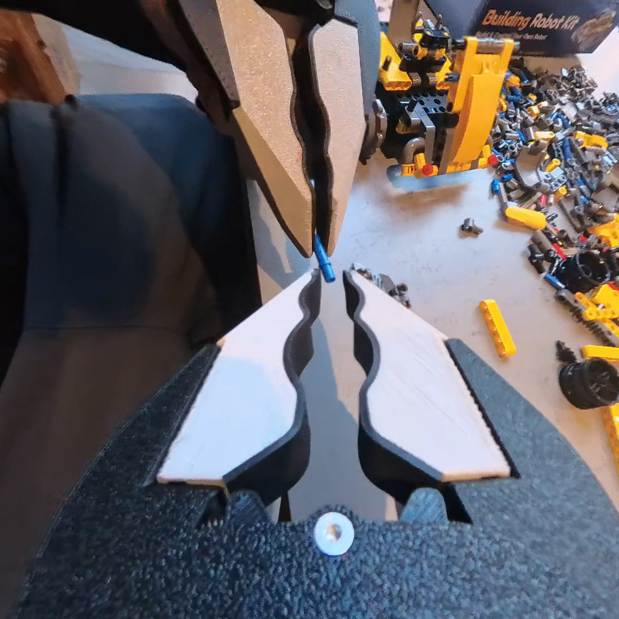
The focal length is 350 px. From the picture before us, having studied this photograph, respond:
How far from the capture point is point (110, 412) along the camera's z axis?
9.25 inches

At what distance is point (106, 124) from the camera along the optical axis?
31.7 centimetres

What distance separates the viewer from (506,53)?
0.210 meters

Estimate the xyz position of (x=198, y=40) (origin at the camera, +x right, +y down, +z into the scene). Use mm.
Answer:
(-39, -97, 129)

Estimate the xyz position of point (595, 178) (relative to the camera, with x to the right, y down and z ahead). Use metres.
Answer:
(0.275, -0.126, 0.310)

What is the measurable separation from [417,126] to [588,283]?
0.557ft

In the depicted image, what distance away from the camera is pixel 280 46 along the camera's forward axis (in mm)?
142

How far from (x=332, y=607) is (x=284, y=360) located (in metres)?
0.053

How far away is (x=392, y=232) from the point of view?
24.1cm

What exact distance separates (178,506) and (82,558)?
0.045 ft

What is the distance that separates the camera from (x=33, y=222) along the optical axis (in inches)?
10.48

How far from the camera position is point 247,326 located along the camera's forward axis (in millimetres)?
104

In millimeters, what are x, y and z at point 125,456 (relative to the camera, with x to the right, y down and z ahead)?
(-34, 28, 69)

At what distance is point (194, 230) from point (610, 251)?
0.353m

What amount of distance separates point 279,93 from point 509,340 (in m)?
0.193

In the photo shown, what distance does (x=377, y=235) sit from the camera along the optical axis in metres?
0.237

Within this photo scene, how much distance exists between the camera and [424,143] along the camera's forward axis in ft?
0.774
